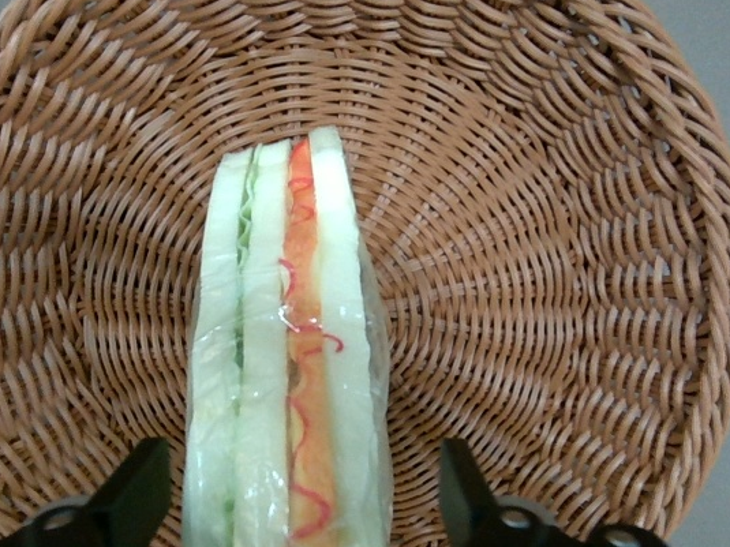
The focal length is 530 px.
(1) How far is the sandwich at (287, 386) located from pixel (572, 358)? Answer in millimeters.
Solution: 144 millimeters
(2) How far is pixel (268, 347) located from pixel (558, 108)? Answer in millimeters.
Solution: 139 millimeters
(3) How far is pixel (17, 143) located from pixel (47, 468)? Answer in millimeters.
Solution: 126 millimeters
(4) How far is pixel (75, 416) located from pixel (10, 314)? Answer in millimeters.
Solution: 51 millimeters
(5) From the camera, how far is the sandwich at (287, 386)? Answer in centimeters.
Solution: 13.8 centimeters
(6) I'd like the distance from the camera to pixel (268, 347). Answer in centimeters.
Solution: 14.4 centimeters
